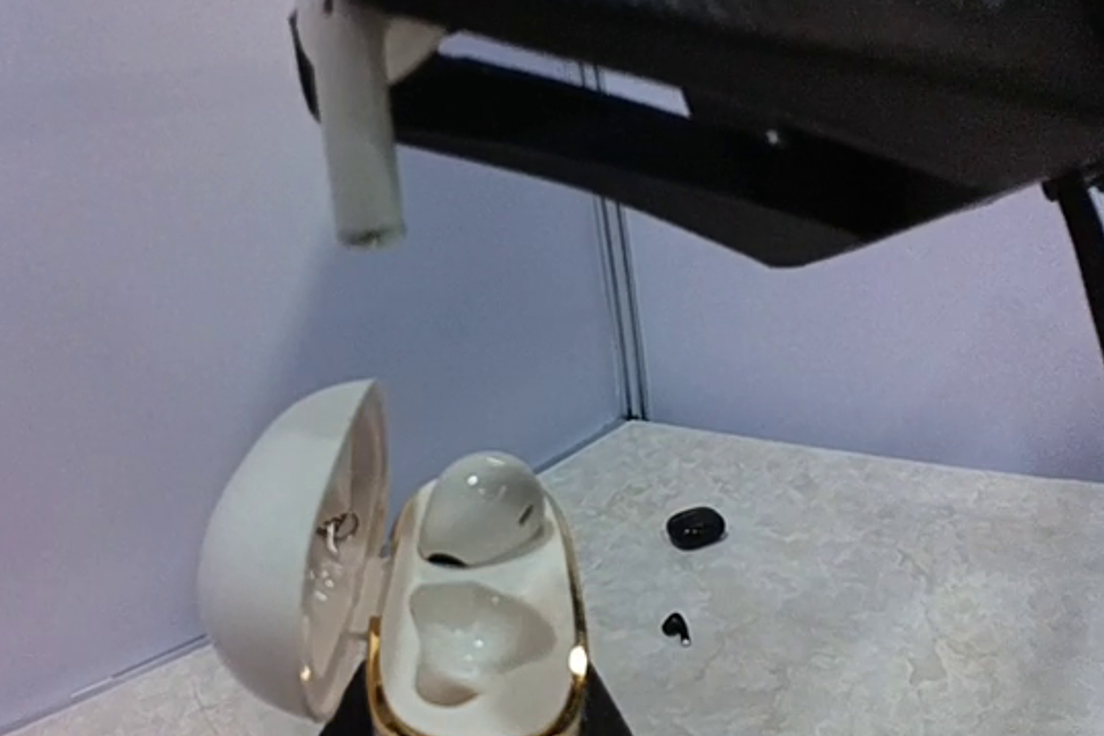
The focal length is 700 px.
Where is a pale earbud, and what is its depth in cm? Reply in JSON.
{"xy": [485, 516], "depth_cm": 8.2}
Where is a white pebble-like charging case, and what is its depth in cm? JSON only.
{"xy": [471, 653], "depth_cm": 6.7}
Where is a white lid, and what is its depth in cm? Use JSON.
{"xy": [295, 536], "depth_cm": 7.0}
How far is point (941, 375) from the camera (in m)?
0.68
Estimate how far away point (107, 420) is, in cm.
54.3
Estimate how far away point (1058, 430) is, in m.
0.57
